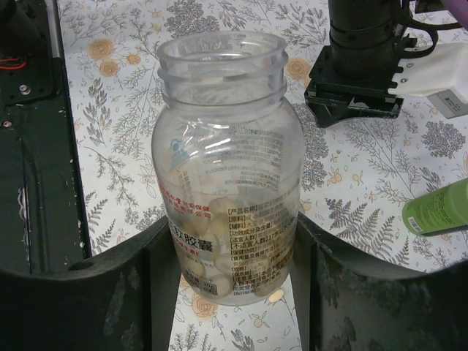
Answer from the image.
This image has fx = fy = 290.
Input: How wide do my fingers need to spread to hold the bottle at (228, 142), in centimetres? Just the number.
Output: 4.6
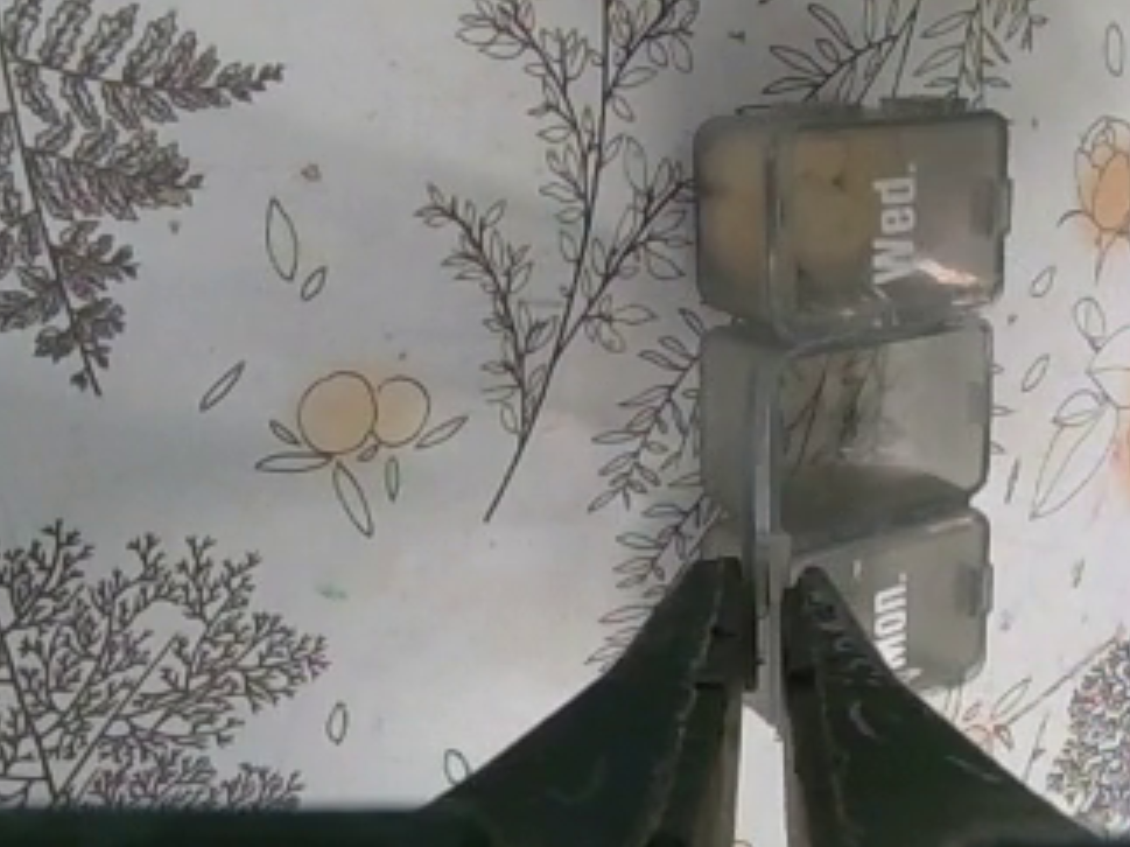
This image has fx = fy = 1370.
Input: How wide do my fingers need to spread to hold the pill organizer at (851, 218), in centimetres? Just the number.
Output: 2.8
